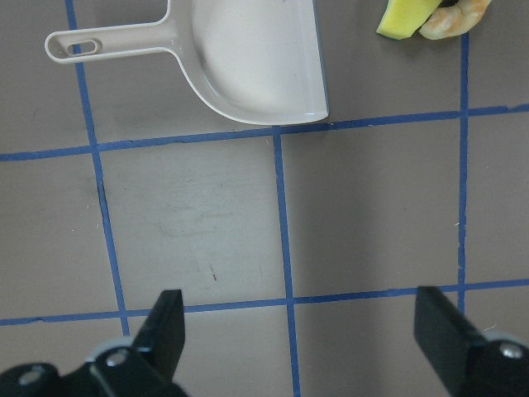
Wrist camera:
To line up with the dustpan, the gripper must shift left.
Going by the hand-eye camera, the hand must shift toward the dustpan up.
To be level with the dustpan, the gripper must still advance 35.3 cm.
